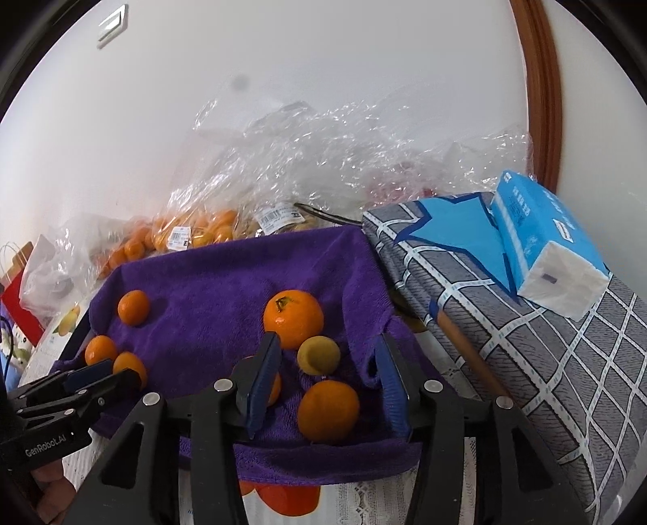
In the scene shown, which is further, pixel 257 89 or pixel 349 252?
pixel 257 89

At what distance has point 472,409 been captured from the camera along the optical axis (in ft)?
0.211

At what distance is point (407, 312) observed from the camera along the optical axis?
0.654ft

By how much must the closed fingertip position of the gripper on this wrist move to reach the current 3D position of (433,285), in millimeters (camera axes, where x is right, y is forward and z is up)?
(67, 22, 30)

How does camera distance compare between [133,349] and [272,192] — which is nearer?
[133,349]

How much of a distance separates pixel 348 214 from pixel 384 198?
54mm

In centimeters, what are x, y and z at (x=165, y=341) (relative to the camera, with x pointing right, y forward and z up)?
(-15.1, 19.0, -6.2)

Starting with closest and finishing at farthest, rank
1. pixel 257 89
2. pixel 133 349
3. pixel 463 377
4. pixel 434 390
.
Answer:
pixel 434 390 → pixel 463 377 → pixel 133 349 → pixel 257 89

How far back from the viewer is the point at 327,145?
323 millimetres

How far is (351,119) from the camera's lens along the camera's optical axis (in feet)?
1.045

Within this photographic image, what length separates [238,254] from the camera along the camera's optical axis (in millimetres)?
254

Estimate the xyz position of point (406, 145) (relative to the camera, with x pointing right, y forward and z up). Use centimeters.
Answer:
(11.2, 31.1, 18.6)

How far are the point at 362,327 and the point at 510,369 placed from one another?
9.3 cm

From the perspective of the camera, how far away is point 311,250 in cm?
24.5

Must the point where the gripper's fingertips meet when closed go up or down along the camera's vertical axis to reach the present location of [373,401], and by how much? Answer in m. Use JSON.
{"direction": "down", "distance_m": 0.038}

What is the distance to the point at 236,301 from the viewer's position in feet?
0.731

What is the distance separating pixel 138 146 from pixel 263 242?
36.3 centimetres

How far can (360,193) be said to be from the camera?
0.997 feet

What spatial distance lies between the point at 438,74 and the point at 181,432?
0.490 m

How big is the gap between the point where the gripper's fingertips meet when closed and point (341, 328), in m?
0.053

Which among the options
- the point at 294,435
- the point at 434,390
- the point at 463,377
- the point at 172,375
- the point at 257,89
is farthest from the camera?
the point at 257,89

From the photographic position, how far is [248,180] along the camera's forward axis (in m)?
0.335

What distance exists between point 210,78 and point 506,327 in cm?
47.8

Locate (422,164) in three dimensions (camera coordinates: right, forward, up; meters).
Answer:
(0.136, 0.318, 0.160)

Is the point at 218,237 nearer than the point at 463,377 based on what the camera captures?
No

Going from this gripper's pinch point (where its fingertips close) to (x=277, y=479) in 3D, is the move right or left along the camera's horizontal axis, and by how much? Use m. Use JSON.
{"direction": "left", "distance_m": 0.027}

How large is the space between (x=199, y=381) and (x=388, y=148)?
1.170ft
